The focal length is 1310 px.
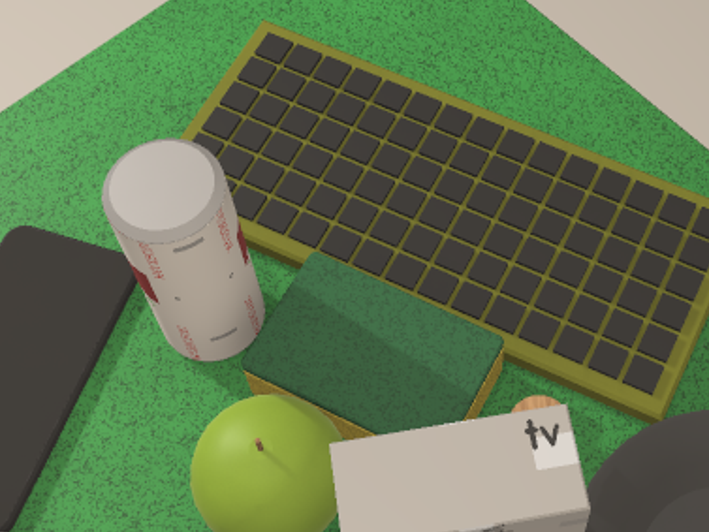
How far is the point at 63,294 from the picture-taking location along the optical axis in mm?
699

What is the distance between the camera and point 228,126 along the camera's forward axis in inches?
28.73

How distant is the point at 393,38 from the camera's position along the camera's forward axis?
0.771 m

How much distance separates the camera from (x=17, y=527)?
65.2 cm

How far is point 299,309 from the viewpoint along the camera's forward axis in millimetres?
653

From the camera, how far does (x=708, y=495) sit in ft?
2.051

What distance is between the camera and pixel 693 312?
2.163 feet

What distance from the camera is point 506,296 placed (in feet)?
2.205

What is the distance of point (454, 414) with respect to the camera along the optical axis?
621 millimetres
